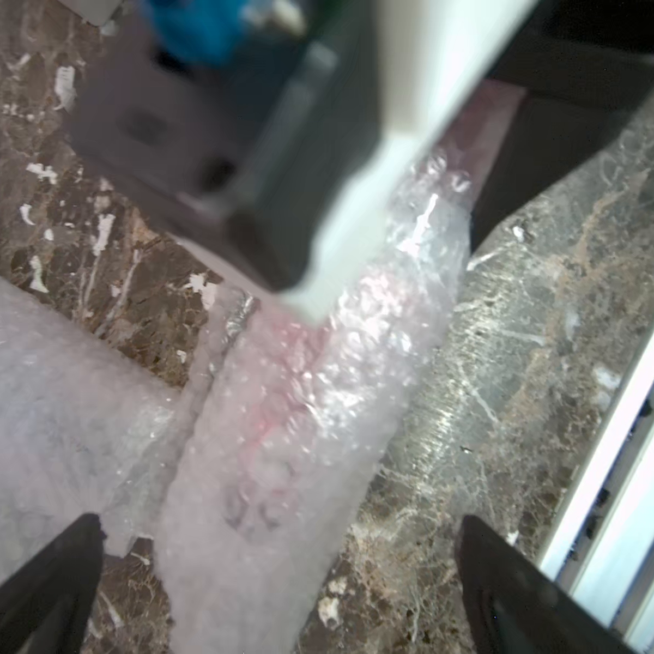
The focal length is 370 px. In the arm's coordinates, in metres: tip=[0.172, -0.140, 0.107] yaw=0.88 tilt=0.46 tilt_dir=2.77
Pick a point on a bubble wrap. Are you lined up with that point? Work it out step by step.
Bubble wrap: pixel (7, 423)
Going straight down, the gripper lands at: (307, 419)
Gap right in the picture ≈ -0.126 m
Gap up in the picture ≈ 0.010 m
Picture right, in the arm's axes = (cos(yaw), sin(yaw)) = (cos(0.88), sin(0.88)) = (0.637, 0.771)
Picture up, in the arm's axes = (-sin(yaw), cos(yaw)) = (-0.771, 0.637)
Move = gap right · picture right + gap up · picture up = -0.126 · (0.637, 0.771) + 0.010 · (-0.771, 0.637) = (-0.088, -0.091) m
Target = tip + move = (0.172, -0.140) + (-0.088, -0.091) = (0.084, -0.231) m
Length of the move = √((-0.088)² + (-0.091)²) = 0.127 m
Lined up (within 0.02 m)? 0.127 ≥ 0.02, so no
